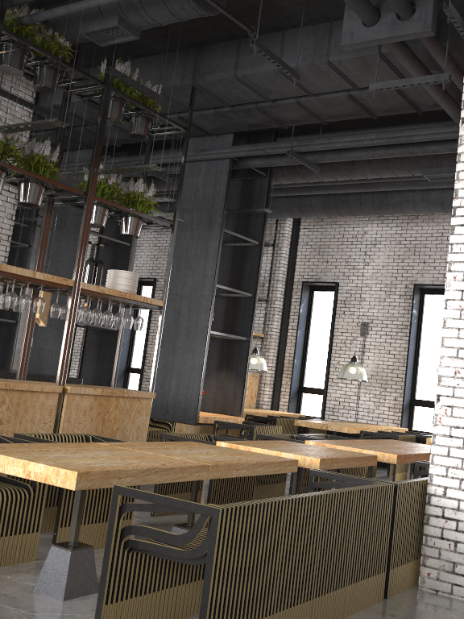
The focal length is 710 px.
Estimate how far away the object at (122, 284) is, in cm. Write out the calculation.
Edge pixels: (105, 284), (137, 284)
True size ≈ 34.9 cm
Size in the image = 137 - 105 = 32 px
Distance = focal length · true size / size in the image = 710 · 34.9 / 32 = 774.3 cm
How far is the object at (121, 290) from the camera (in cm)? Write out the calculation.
Edge pixels: (108, 288), (137, 291)
True size ≈ 31.4 cm
Size in the image = √((137 - 108)² + (291 - 288)²) = 29 px
Distance = focal length · true size / size in the image = 710 · 31.4 / 29 = 768.8 cm
